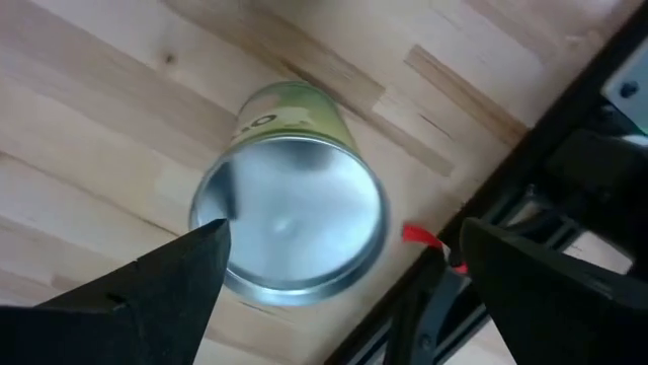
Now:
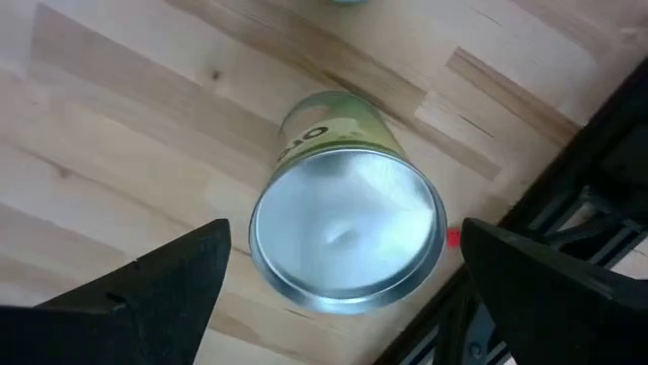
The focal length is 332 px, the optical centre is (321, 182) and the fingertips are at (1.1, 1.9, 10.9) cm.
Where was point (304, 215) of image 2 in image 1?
[252, 204]
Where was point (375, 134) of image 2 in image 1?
[325, 124]
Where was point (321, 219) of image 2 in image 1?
[269, 210]
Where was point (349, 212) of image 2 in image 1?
[299, 203]
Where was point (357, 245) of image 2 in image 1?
[306, 238]
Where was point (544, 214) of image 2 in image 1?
[493, 210]
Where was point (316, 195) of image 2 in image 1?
[264, 184]
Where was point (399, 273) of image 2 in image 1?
[345, 265]
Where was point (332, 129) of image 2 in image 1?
[280, 117]
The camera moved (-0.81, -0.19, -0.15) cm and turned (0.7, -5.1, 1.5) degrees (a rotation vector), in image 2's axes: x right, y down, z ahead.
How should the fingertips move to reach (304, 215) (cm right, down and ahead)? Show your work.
Match in image 1: (252, 204)
Lens distortion: small
Corrected for the turn = (252, 204) rotated by (-0.7, 5.1, -1.5) degrees = (283, 209)
Disparity in x = 283 - 304 = -21 px
Pixels from centre = 283 - 321 = -38 px
Depth = (focal length × move right - pixels from centre × move ahead) / disparity = (332 × (-0.81) - (-38) × (-0.15)) / (-21) = (-268.92 - 5.7) / (-21) = -274.62 / (-21) = 13.1 cm
Right of the camera = (x - centre x) × depth / focal length = (304 - 321) × 13.1 / 332 = -0.7 cm
Down from the camera = (y - centre y) × depth / focal length = (215 - 182) × 13.1 / 332 = 1.3 cm
Offset = (right, down, depth) - fingertips = (-0.7, 1.3, 13.1) - (1.1, 1.9, 10.9) = (-1.8, -0.6, 2.2) cm
Is that point where the fingertips would close? no
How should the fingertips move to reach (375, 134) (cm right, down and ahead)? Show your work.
Match in image 1: (325, 124)
Lens distortion: small
Corrected for the turn = (325, 124) rotated by (-0.7, 5.1, -1.5) degrees = (353, 127)
Disparity in x = 353 - 375 = -22 px
Pixels from centre = 353 - 321 = 32 px
Depth = (focal length × move right - pixels from centre × move ahead) / disparity = (332 × (-0.81) - 32 × (-0.15)) / (-22) = (-268.92 - (-4.8)) / (-22) = -264.12 / (-22) = 12.0 cm
Right of the camera = (x - centre x) × depth / focal length = (375 - 321) × 12.0 / 332 = 2.0 cm
Down from the camera = (y - centre y) × depth / focal length = (134 - 182) × 12.0 / 332 = -1.7 cm
Offset = (right, down, depth) - fingertips = (2.0, -1.7, 12.0) - (1.1, 1.9, 10.9) = (0.9, -3.6, 1.1) cm
Is that point where the fingertips would close? no
